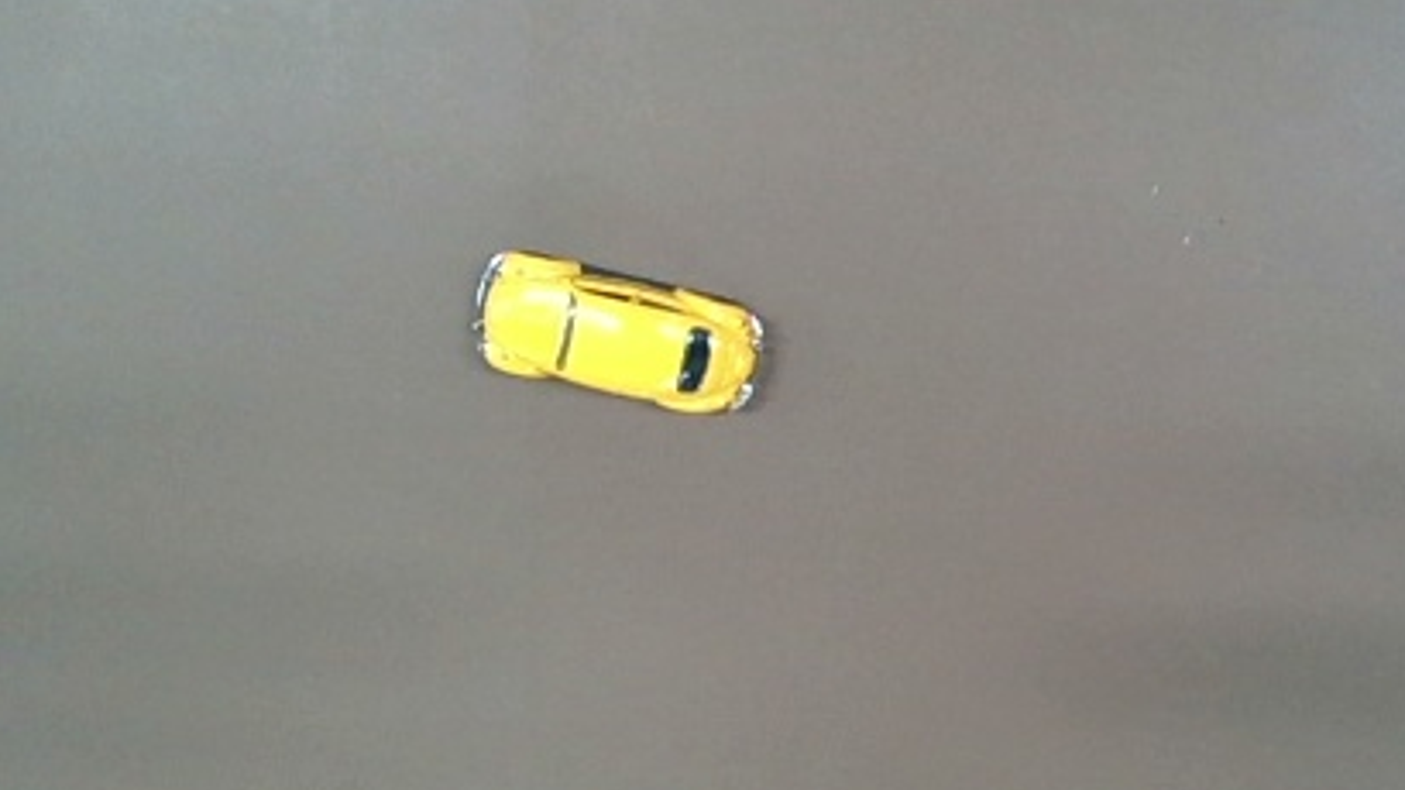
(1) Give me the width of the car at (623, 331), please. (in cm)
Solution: About 4.6 centimeters
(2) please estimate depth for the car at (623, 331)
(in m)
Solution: About 0.507 meters
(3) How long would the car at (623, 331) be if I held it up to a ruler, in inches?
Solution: About 4.5 inches
